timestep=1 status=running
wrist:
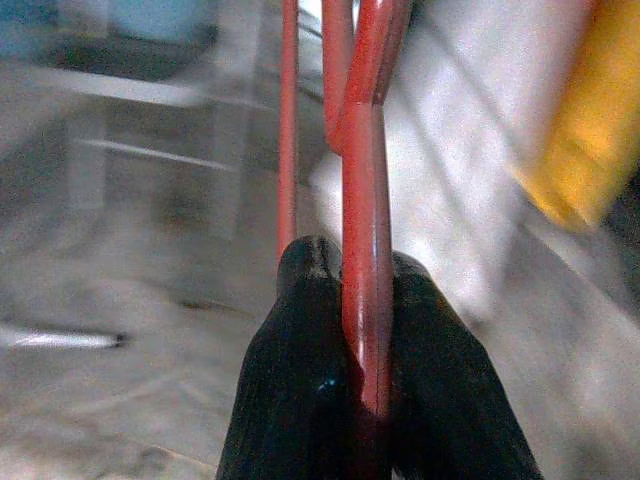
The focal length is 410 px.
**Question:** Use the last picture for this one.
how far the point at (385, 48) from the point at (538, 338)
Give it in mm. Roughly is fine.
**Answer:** 982 mm

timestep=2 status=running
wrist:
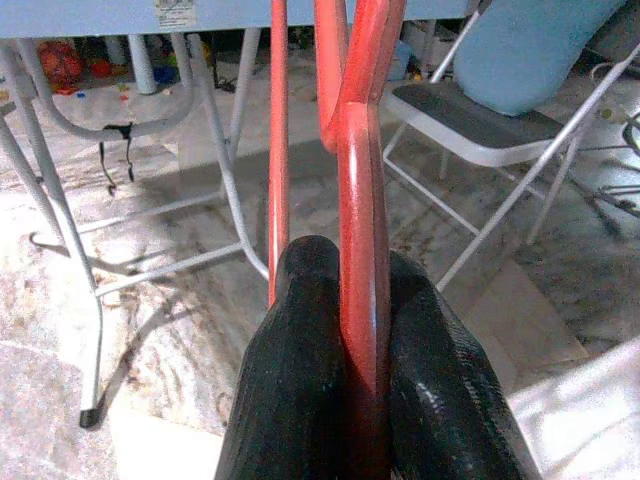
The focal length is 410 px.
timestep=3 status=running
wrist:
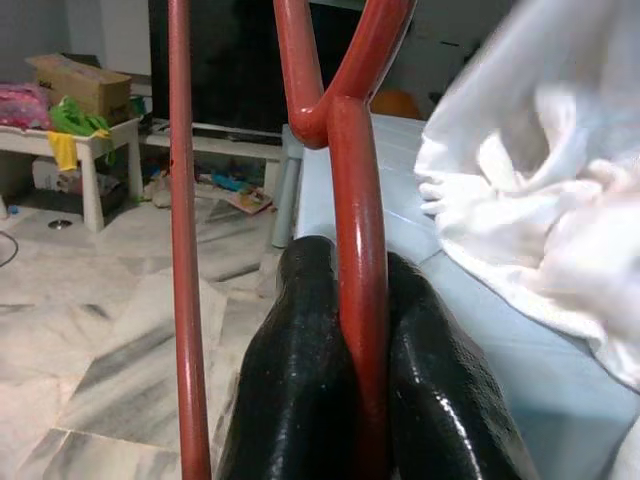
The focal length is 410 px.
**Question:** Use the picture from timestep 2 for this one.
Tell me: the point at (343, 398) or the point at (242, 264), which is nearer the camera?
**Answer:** the point at (343, 398)

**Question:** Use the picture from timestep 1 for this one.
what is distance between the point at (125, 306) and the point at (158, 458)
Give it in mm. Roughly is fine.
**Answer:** 322 mm

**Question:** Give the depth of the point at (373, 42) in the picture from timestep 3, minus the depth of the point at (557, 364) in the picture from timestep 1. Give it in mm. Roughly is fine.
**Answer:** -797 mm

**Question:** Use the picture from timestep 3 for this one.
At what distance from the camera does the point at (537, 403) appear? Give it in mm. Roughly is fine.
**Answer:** 150 mm

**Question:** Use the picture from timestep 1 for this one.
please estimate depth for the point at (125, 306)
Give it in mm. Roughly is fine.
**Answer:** 874 mm

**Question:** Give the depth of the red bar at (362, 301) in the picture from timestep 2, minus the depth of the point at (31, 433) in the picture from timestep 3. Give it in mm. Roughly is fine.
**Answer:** -786 mm

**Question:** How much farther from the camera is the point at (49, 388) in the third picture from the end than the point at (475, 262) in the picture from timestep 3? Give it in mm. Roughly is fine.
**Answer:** 566 mm

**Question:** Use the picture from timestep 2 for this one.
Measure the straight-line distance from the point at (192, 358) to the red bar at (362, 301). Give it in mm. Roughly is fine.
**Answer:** 874 mm

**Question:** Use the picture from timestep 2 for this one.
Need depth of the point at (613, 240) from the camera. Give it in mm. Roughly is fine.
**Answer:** 1274 mm

